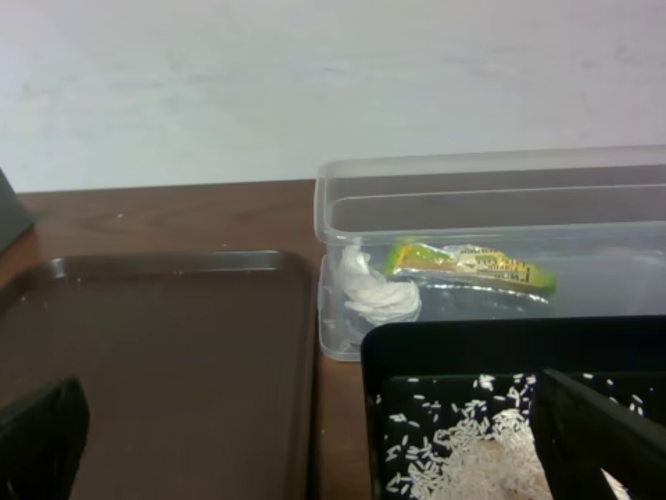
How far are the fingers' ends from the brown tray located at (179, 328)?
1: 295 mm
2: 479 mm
1
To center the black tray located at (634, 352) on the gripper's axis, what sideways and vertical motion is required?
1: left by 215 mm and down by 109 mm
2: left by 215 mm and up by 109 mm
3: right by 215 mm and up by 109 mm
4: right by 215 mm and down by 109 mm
4
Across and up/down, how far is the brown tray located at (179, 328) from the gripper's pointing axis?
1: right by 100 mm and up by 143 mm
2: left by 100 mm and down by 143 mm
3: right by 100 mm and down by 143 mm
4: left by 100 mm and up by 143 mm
2
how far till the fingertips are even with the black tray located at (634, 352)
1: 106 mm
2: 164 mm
2
